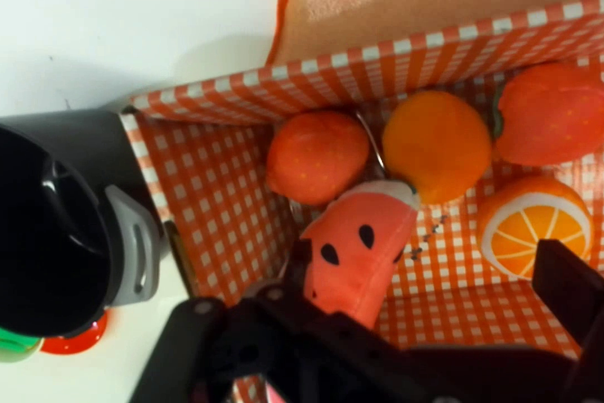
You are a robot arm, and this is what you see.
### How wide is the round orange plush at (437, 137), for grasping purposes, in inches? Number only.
2.1

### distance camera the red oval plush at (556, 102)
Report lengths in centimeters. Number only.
18.0

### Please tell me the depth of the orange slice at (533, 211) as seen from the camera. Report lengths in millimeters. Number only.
204

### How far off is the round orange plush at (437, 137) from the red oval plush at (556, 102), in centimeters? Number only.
5.3

